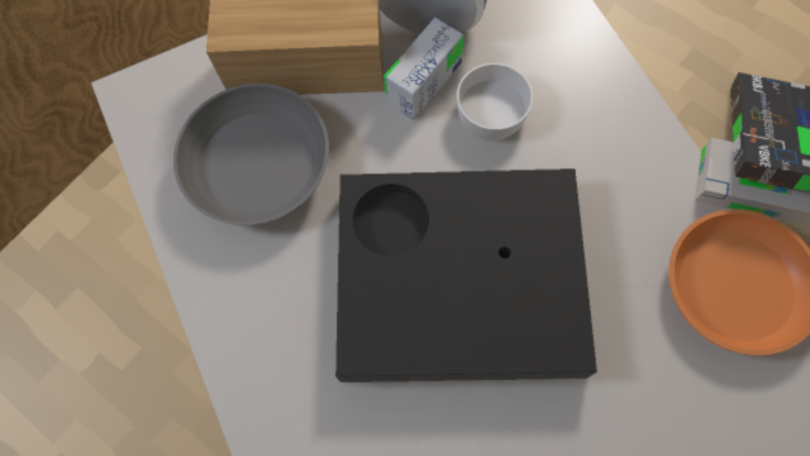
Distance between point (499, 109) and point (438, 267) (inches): 5
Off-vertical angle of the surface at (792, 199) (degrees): 90
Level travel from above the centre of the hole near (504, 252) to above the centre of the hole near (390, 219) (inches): 3
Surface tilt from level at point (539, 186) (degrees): 0
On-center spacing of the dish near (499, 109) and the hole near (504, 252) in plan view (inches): 4
